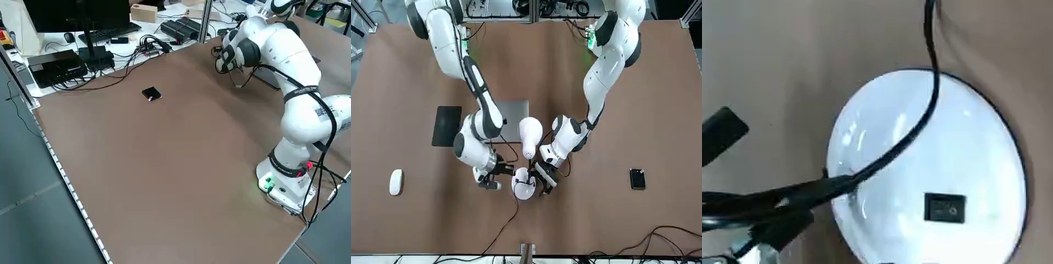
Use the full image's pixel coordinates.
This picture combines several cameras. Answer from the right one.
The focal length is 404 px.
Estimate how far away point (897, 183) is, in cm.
23.8
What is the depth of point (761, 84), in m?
0.314
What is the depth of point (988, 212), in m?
0.212
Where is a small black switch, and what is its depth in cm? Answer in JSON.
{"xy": [944, 208], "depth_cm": 22.4}
